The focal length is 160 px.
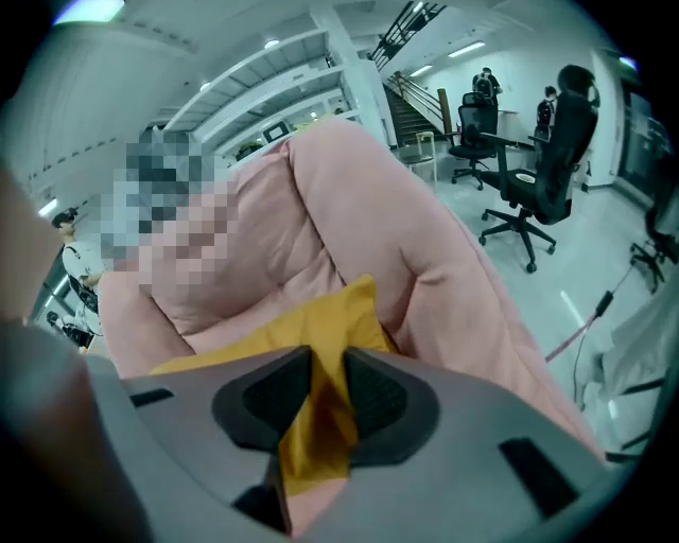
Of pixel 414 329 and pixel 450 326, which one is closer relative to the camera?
pixel 450 326

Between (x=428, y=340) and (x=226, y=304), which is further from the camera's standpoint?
(x=226, y=304)

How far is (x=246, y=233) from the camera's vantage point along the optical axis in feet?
0.763

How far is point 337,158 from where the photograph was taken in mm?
201

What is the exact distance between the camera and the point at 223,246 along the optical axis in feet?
0.737

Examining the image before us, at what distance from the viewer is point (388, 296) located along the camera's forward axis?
0.223 metres

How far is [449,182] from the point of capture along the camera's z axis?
5.323ft

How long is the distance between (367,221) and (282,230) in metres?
0.140

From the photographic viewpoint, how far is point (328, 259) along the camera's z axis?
11.20 inches

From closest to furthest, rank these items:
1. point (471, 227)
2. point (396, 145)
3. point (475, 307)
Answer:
point (475, 307), point (471, 227), point (396, 145)

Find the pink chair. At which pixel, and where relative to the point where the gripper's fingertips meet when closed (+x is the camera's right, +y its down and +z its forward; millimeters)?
[424, 266], offset (116, -57, 67)

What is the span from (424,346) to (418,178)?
0.224 m

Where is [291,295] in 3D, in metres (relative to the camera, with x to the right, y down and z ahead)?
(-0.075, 0.046, 0.282)

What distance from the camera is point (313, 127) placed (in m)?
0.219

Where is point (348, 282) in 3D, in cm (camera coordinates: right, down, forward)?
(2.5, 2.1, 25.4)

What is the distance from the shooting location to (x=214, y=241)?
0.725 ft

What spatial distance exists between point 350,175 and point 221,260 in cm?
23.4

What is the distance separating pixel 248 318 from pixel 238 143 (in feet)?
7.043

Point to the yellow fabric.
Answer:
(332, 366)
